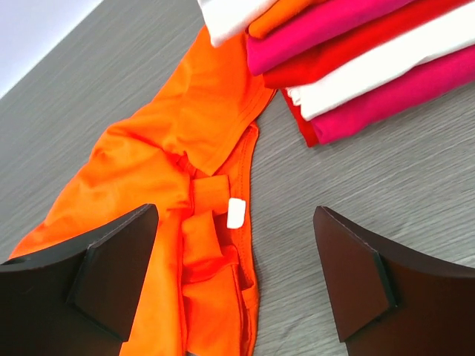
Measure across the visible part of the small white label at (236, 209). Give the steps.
Physical size ~ 2.6 cm
Edges: (234, 228), (238, 199)
Size in pixels = sqrt((238 - 234)**2 + (228 - 199)**2) = 29 px
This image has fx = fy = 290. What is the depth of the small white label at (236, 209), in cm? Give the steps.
Distance = focal length * physical size / size in pixels = 290 * 2.6 / 29 = 26.0 cm
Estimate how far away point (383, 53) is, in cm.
16.8
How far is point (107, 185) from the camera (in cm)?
31.7
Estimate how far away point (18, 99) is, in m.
0.540
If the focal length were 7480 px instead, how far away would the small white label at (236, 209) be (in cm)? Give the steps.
Distance = focal length * physical size / size in pixels = 7480 * 2.6 / 29 = 670.6 cm
